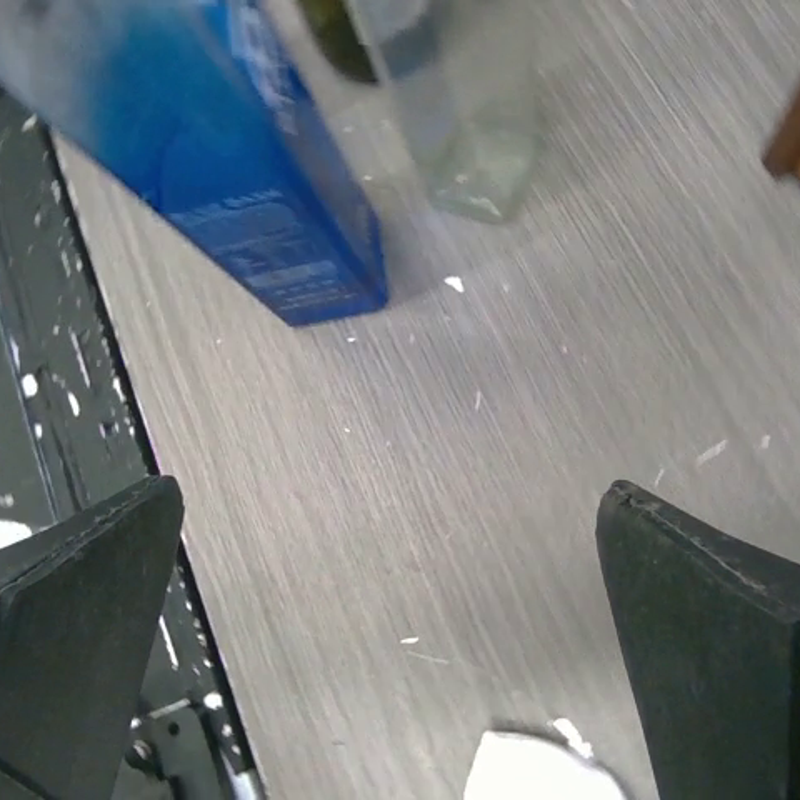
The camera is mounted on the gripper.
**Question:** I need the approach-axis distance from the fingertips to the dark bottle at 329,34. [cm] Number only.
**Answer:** 35.8

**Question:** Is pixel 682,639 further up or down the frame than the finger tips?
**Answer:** down

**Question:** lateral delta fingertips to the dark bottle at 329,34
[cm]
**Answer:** left by 3.5

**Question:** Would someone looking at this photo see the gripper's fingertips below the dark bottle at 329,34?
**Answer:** yes

